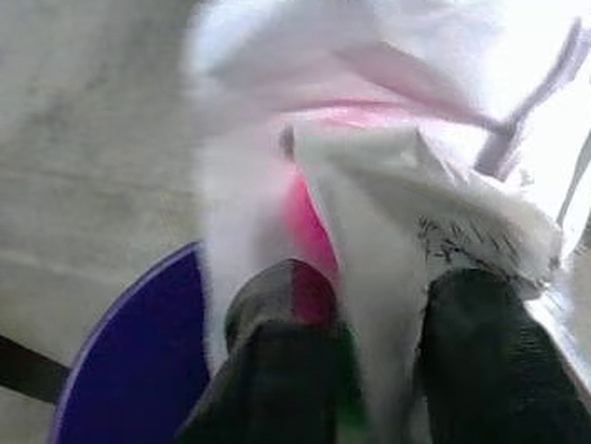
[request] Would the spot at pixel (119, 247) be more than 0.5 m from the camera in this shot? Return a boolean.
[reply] true
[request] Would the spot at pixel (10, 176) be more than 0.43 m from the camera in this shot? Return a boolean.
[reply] true
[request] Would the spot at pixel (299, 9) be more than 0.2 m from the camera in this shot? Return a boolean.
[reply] false
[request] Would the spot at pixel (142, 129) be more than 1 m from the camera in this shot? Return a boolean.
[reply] false
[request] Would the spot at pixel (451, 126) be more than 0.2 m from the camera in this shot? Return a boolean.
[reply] false
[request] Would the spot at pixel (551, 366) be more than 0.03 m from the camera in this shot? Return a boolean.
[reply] true
